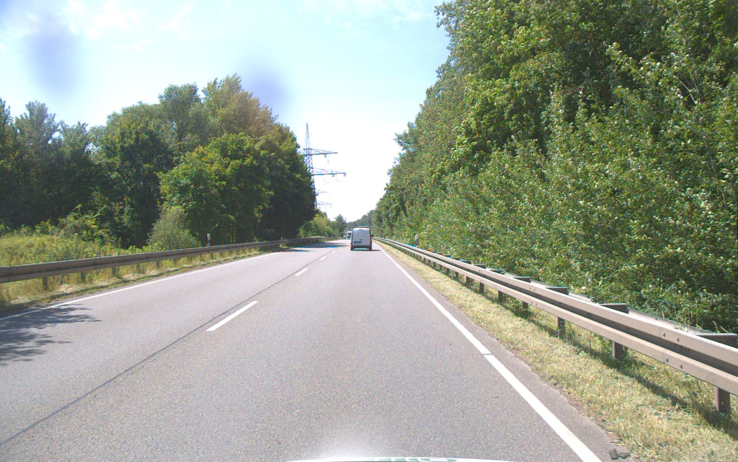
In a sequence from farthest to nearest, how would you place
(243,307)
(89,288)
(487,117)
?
(487,117) > (89,288) > (243,307)

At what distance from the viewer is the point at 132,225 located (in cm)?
5490

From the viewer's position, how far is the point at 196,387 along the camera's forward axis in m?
6.09

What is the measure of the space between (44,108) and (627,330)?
200 ft

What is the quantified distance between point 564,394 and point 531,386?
13.5 inches

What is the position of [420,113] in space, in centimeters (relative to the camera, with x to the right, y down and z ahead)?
(487, -1164, 6662)

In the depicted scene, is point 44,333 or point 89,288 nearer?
point 44,333

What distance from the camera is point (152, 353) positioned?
7716 millimetres

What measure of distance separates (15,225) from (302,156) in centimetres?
3164

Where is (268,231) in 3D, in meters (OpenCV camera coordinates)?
(-10.56, 0.43, 61.64)

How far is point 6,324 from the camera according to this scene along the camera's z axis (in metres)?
10.1

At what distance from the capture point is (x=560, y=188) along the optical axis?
12.5 m

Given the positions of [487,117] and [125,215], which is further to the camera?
[125,215]

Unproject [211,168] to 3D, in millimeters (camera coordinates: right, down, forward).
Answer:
(-11883, -4065, 44969)

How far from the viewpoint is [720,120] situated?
7.96 meters

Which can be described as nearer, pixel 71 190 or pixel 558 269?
pixel 558 269

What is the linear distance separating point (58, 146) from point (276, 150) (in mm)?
19789

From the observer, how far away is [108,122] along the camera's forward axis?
6369 centimetres

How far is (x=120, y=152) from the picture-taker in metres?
56.2

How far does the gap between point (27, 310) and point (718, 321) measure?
472 inches

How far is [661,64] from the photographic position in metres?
10.2

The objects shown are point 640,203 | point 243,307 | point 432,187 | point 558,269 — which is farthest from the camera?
point 432,187

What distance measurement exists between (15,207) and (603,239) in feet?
179
